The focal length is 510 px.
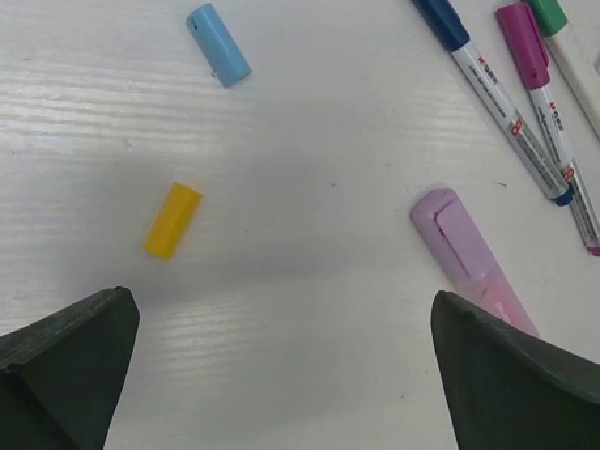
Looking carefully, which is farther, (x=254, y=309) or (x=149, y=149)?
(x=254, y=309)

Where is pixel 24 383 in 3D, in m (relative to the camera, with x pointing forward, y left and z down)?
(0.091, 0.050, 0.029)

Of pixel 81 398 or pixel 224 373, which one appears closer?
pixel 81 398

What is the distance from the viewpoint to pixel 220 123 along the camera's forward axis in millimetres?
212

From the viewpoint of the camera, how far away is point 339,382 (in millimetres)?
243

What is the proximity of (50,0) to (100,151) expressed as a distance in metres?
0.057

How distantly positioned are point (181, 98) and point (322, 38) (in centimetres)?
6.6

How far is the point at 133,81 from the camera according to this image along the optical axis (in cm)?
20.1

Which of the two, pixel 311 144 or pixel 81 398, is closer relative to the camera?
pixel 81 398

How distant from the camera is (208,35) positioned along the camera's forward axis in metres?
0.200

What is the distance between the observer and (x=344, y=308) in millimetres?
239

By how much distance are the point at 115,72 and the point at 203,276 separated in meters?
0.088

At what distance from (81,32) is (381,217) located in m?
0.146

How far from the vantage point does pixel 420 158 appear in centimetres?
24.2

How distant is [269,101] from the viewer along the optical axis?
21.8cm

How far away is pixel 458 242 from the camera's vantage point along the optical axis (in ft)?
0.769

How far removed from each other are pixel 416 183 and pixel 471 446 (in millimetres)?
146

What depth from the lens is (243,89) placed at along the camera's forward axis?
21.4cm

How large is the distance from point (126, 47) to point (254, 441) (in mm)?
179

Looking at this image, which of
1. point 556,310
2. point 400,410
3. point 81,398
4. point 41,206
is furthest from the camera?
point 556,310

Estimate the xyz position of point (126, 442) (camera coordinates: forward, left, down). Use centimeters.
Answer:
(21.6, 7.5, 9.4)

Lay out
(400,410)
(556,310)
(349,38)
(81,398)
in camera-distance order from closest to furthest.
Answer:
1. (81,398)
2. (349,38)
3. (400,410)
4. (556,310)

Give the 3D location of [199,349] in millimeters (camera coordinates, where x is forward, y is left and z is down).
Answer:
(221, 44, 54)
